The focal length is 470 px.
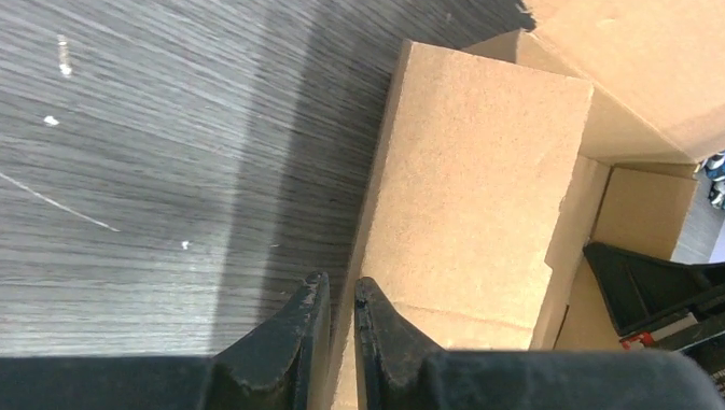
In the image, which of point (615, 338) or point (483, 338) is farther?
point (615, 338)

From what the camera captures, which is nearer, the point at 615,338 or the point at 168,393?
the point at 168,393

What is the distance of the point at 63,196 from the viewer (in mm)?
132

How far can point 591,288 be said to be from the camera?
1.240 feet

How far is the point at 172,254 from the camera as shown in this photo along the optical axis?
0.16 metres

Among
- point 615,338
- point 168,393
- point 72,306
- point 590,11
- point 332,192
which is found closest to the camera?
point 168,393

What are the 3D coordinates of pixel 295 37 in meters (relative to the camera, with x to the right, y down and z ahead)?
(-0.024, -0.061, 0.172)

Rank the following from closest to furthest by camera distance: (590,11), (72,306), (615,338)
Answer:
1. (72,306)
2. (590,11)
3. (615,338)

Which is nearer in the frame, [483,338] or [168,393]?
[168,393]

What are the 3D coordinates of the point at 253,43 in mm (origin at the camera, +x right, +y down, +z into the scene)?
(-37, -55, 161)

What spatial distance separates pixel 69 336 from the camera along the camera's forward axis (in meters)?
0.14

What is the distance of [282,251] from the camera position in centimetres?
18.8

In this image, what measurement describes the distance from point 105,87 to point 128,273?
0.06 m

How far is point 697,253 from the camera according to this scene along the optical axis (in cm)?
65.8

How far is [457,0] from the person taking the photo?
22.3cm

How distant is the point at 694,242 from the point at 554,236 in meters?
0.42

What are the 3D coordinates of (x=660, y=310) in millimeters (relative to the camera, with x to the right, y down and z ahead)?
(205, 73, 321)

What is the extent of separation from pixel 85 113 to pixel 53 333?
0.07m

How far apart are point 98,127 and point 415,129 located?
9.3cm

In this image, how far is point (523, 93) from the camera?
0.484ft

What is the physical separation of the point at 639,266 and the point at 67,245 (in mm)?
357

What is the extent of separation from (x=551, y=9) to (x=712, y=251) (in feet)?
2.42

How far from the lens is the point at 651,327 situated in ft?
1.02
